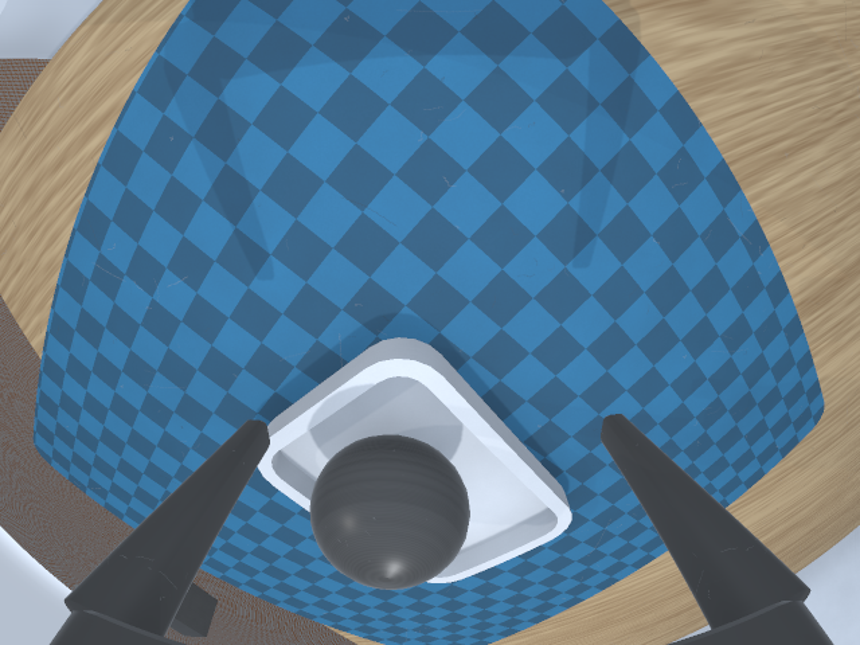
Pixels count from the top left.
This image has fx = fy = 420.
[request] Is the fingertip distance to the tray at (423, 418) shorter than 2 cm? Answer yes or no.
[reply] no
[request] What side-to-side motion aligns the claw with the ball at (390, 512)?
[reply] left 1.5 cm
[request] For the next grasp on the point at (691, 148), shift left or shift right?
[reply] right
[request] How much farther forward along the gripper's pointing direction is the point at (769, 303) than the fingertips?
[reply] 5.3 cm
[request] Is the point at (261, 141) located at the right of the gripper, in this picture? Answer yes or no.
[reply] no
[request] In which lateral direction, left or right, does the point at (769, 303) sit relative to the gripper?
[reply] right
